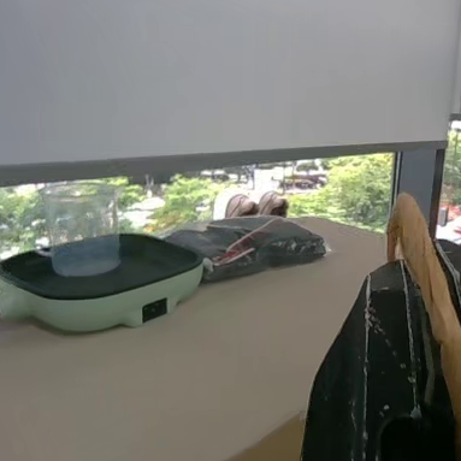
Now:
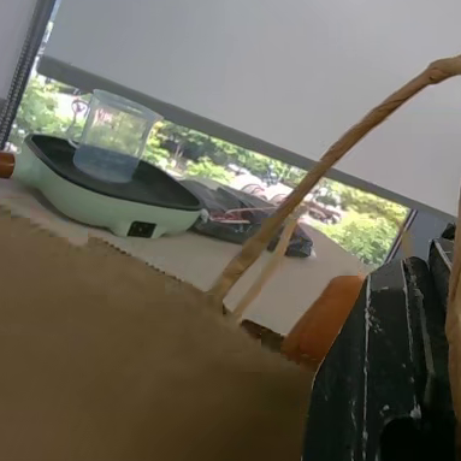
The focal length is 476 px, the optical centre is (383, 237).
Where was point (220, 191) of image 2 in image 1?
[212, 230]
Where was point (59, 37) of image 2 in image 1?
out of view
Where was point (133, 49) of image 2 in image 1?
[56, 121]
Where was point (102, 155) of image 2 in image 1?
[79, 248]
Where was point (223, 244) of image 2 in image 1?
[238, 282]
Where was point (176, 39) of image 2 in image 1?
[94, 90]
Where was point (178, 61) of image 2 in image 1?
[108, 112]
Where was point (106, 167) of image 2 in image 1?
[89, 261]
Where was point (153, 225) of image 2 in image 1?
[164, 300]
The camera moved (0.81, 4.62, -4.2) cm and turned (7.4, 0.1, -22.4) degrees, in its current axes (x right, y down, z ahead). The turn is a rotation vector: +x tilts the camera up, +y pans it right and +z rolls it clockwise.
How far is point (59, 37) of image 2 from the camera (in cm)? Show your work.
In image 1: out of view, so can't triangulate
Depth ≈ 63.3 cm
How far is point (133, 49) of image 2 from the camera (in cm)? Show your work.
In image 1: (56, 121)
Lens distortion: too large to triangulate
Depth ≈ 69.5 cm
